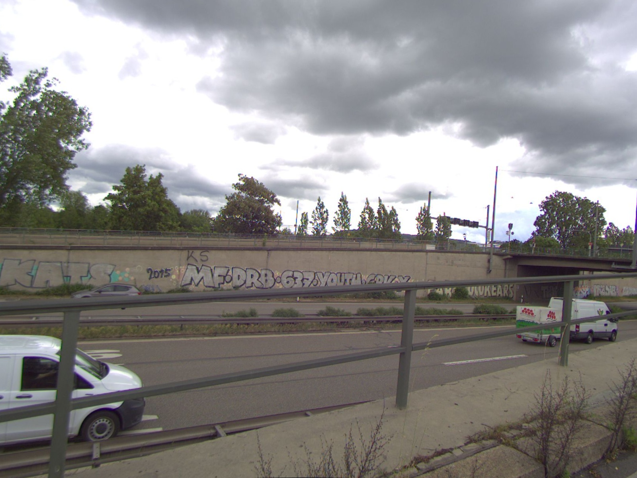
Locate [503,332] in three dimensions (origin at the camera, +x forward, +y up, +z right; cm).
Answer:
(2296, -517, 1065)

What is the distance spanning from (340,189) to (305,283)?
21692mm

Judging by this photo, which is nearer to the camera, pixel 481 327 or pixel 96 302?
pixel 96 302

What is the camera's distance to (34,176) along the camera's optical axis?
1386 inches

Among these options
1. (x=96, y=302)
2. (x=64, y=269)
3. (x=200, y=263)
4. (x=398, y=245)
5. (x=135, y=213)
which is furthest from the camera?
(x=398, y=245)

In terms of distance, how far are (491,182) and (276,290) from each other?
3646 centimetres

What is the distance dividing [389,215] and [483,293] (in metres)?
17.4

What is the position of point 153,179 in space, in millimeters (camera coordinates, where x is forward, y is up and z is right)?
(40480, 5957, -17200)

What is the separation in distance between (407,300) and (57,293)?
32.2 metres

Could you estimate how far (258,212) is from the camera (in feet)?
147

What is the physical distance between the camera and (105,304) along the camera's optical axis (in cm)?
2471

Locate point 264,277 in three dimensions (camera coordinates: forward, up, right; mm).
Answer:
(37088, -3467, -5119)

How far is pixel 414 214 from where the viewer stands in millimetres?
65783

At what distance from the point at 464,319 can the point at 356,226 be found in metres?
40.4

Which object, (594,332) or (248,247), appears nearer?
(594,332)

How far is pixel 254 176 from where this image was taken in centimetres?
4784

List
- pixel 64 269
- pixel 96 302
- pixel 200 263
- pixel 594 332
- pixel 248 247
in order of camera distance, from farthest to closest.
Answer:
pixel 248 247, pixel 200 263, pixel 64 269, pixel 594 332, pixel 96 302

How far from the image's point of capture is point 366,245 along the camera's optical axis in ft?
143

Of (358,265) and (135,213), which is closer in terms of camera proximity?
(135,213)

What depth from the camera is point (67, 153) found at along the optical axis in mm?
37012

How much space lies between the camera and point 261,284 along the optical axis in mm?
36802

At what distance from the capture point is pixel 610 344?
23859 millimetres

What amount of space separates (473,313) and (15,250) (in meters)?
33.4
